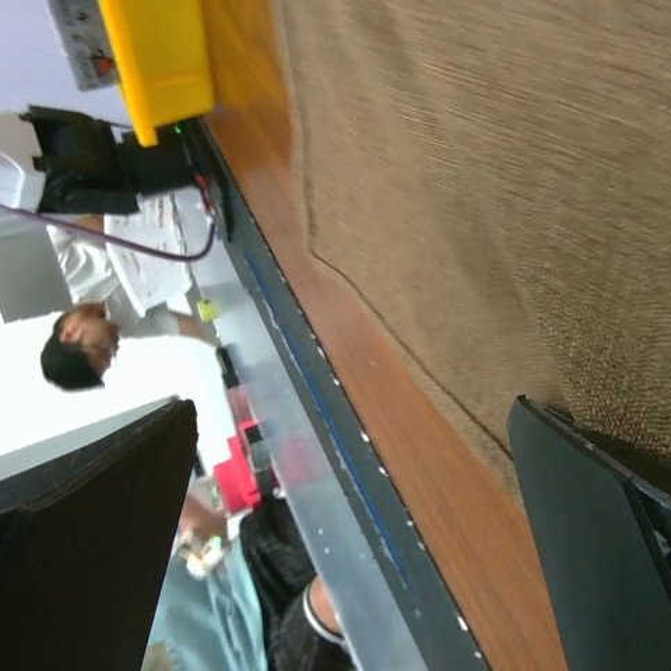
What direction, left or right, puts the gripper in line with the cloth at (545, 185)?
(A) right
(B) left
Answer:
(A)
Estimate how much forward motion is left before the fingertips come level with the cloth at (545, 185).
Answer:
20mm
